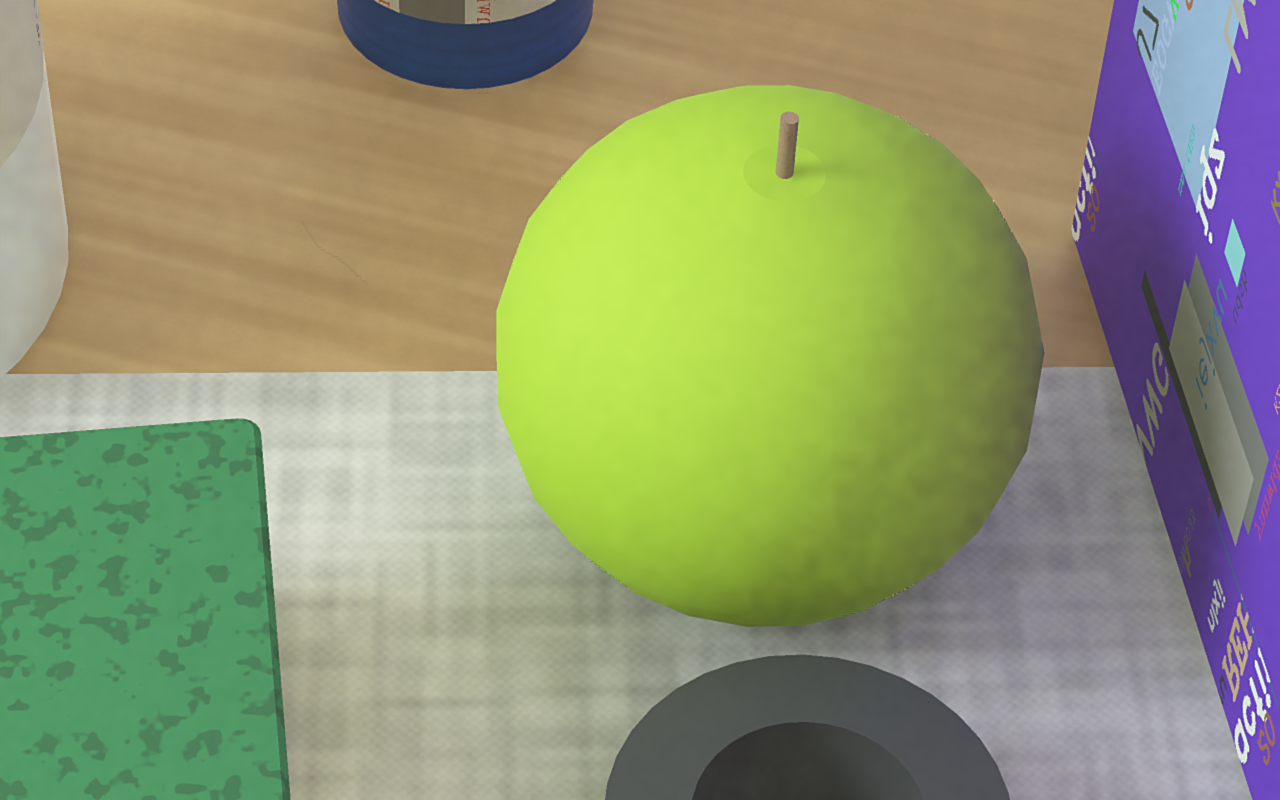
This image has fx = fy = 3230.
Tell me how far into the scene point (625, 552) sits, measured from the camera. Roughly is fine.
45 centimeters
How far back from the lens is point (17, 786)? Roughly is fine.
41 centimeters
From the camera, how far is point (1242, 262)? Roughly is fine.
45 centimeters
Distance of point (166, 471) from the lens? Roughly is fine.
45 centimeters
